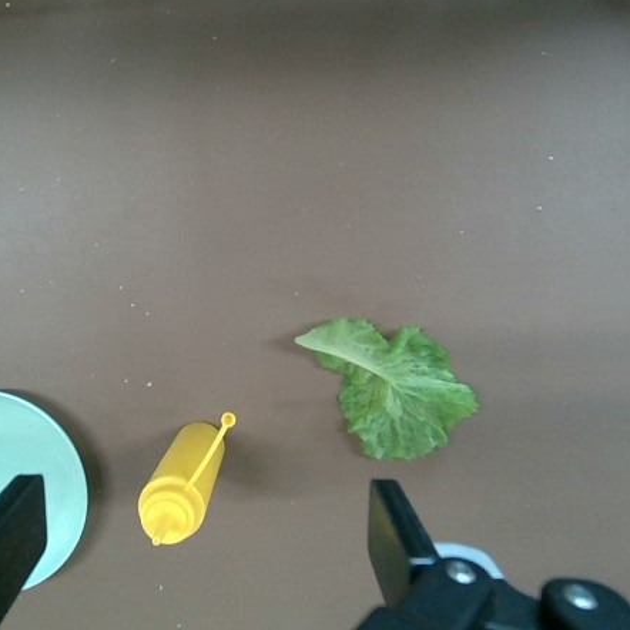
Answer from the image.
(1) Sideways distance, fingertips to the leaf?
Solution: Taken left-right from the claw, the leaf is located 0.151 m right.
(2) I need the approach-axis distance from the fingertips to the yellow bottle.
Solution: Counting only the direction the gripper points, the yellow bottle is ahead of the jaw tips by 0.202 m.
(3) How much approach distance remains between the fingertips and the leaf?
Solution: Depth-wise, along the approach, the leaf lies in front of the fingers by 0.322 m.
(4) Figure out whether the yellow bottle lies left or right of the hand.
Solution: The lateral correction needed for the yellow bottle is to the left.
(5) For alignment with the yellow bottle, how much vertical motion in the tool frame does the gripper need?
Solution: In the gripper's frame, the yellow bottle's up/down displacement from the approach line is 0.109 m down.
